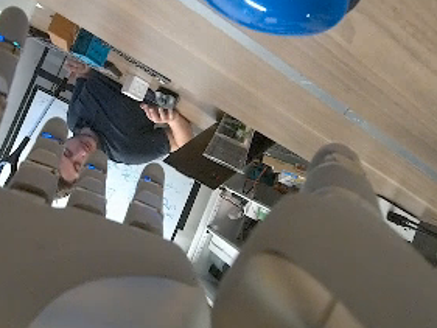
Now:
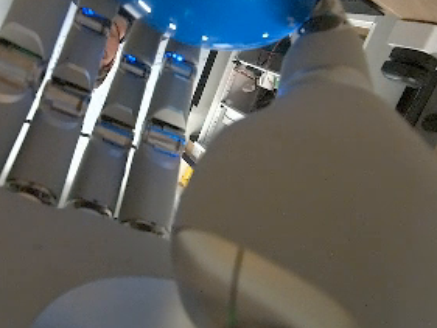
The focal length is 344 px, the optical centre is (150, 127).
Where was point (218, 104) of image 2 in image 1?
[204, 229]
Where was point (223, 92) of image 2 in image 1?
[208, 217]
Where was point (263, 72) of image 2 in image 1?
[248, 201]
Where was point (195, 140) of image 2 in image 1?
hidden
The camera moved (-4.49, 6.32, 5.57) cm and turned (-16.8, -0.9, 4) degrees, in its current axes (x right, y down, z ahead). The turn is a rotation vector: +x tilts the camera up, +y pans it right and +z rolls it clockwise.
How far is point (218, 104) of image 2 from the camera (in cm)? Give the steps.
In image 1: (204, 229)
Lens distortion: small, but non-square pixels can throw off triangulation
Depth ~ 245.7 cm
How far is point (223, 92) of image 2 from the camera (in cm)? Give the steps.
In image 1: (208, 217)
Lens distortion: small, but non-square pixels can throw off triangulation
Depth ~ 244.3 cm
